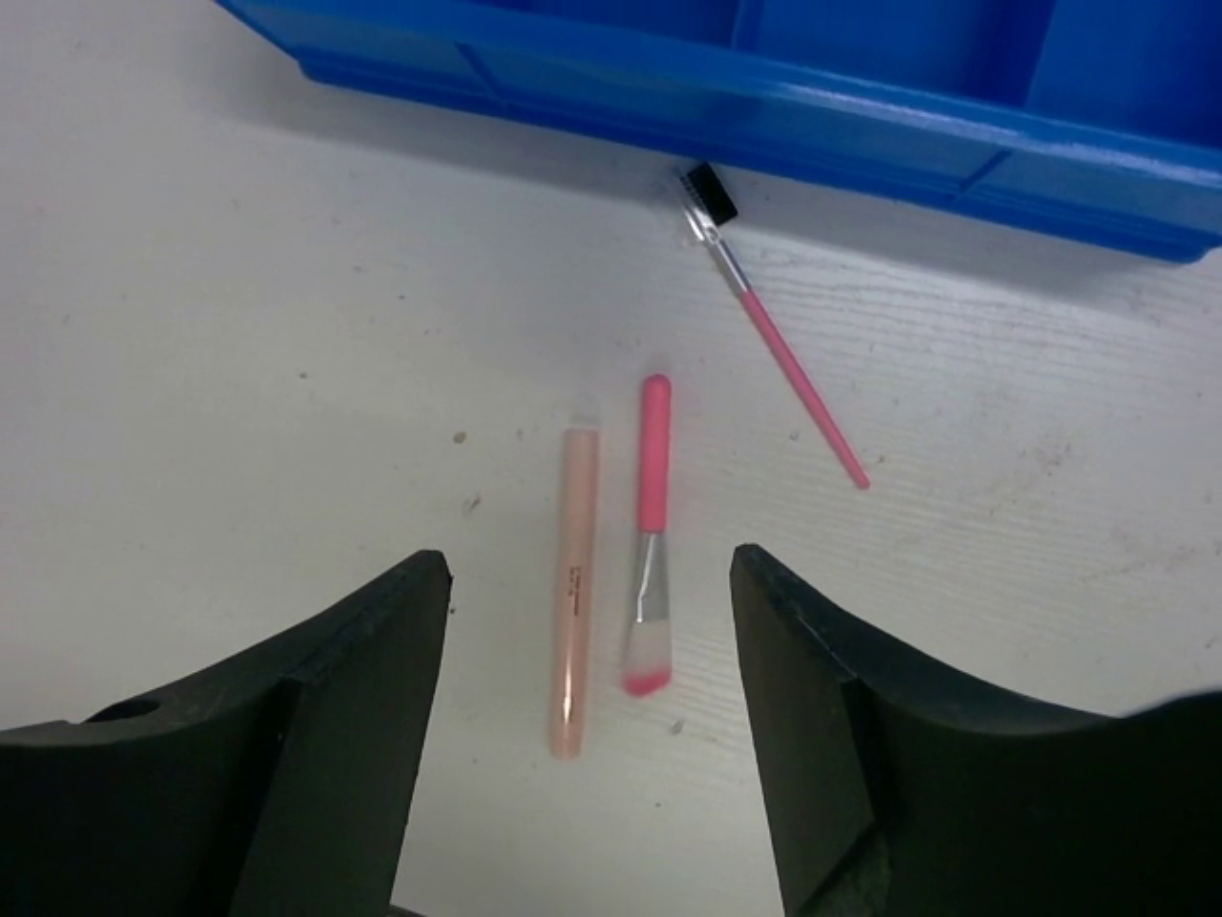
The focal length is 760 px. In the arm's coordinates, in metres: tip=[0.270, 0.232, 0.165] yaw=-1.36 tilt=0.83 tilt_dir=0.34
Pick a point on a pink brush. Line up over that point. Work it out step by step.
Pink brush: at (646, 660)
Where the gripper would land: (656, 493)
Gap right in the picture ≈ -0.006 m
Gap up in the picture ≈ -0.065 m
Picture right, in the arm's axes = (cos(yaw), sin(yaw)) = (cos(-1.36), sin(-1.36)) = (0.209, -0.978)
Picture up, in the arm's axes = (-sin(yaw), cos(yaw)) = (0.978, 0.209)
Move = gap right * picture right + gap up * picture up = -0.006 * (0.209, -0.978) + (-0.065) * (0.978, 0.209) = (-0.065, -0.008) m
Target = tip + move = (0.270, 0.232) + (-0.065, -0.008) = (0.205, 0.224) m
Distance to move = sqrt((-0.065)^2 + (-0.008)^2) = 0.065 m
Already lined up (within 0.02 m)? 0.065 >= 0.02, so no
